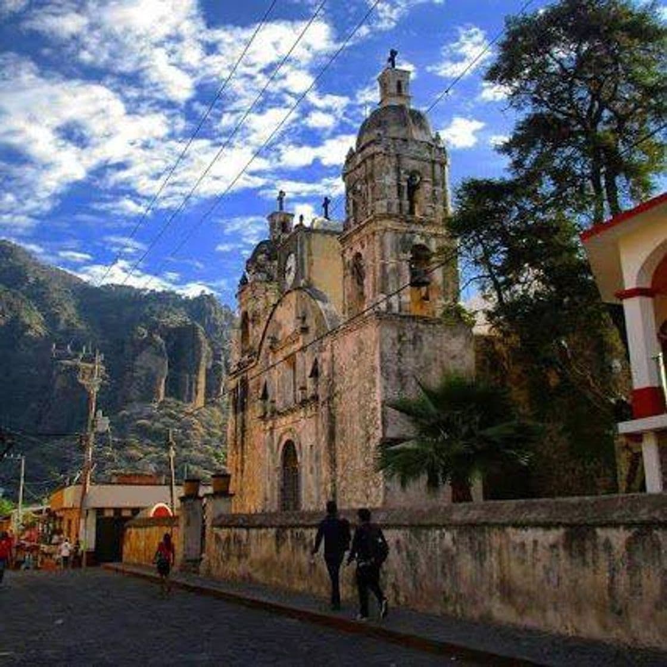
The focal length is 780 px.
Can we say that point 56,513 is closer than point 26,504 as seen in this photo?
Yes

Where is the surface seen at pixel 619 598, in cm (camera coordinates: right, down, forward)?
(255, 237, 696)

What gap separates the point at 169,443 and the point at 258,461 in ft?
23.6

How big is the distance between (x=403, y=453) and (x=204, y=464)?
63.9m

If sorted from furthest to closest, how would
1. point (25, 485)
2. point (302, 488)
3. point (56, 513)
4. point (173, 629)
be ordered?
point (25, 485) > point (56, 513) > point (302, 488) > point (173, 629)

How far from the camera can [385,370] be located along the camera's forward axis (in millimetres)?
20344

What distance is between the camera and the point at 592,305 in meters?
17.5

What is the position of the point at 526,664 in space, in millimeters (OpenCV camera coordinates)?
(1606, 2754, 6469)

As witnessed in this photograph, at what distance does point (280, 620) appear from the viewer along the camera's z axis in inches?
428

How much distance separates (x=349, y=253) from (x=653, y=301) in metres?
17.9

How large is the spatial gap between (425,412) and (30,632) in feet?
26.1

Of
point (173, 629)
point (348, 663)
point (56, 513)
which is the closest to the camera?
point (348, 663)

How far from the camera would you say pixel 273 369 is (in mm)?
29875

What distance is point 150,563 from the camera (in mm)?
25531

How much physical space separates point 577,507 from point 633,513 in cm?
77

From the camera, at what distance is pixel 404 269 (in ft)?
86.3

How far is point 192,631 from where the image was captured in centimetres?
982

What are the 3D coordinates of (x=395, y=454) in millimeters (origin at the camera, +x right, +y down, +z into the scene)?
(1192, 2309, 14906)

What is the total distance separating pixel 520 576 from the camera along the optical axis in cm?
818

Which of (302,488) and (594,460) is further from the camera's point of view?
(302,488)

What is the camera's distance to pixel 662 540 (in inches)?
257

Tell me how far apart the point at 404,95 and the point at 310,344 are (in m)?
10.1

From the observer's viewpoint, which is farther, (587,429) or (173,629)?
(587,429)
